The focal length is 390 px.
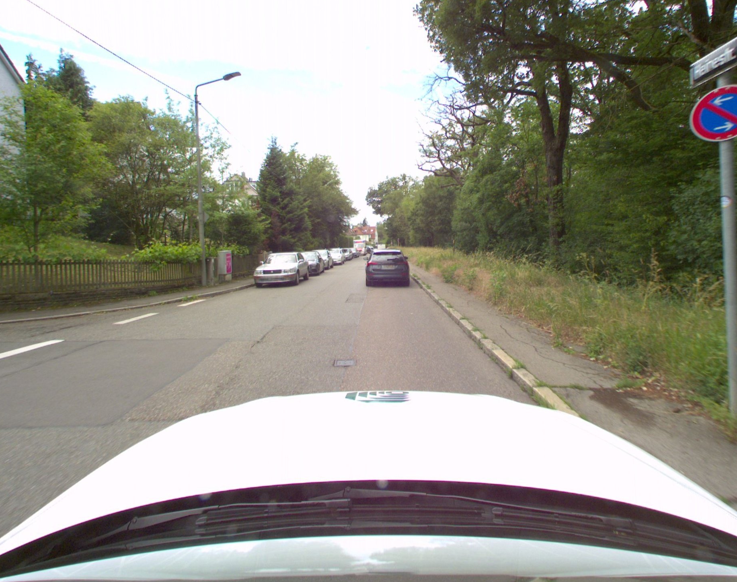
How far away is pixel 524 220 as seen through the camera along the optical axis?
20616 mm

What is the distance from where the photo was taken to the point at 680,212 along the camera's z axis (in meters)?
8.58

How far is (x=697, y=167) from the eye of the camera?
30.9ft

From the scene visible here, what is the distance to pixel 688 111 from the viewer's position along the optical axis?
3.10m

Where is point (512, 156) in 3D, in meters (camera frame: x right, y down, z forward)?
(8.38, -7.71, 21.80)

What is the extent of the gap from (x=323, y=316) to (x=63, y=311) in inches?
255

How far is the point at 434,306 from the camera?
10.1 meters

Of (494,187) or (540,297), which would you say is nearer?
(540,297)

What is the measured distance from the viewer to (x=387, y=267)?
14.4 metres

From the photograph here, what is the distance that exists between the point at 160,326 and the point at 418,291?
26.8 feet

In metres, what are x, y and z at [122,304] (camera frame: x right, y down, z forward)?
(-6.74, 0.34, 10.87)

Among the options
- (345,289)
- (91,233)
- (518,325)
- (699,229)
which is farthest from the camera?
(91,233)

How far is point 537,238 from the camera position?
19.6 meters

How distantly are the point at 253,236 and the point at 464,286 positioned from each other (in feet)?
40.6

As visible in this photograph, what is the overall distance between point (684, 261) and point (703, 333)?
8626mm

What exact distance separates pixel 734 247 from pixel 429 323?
19.2 ft

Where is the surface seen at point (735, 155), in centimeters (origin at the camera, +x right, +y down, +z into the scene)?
(702, -256, 714)

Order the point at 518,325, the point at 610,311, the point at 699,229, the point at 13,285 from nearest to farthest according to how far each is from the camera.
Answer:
the point at 610,311 → the point at 518,325 → the point at 699,229 → the point at 13,285

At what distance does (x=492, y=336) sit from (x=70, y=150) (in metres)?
11.8

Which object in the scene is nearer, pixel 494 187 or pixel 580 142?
pixel 580 142

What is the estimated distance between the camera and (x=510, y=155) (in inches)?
860

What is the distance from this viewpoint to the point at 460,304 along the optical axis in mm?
9549

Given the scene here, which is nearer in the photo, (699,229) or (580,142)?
(699,229)
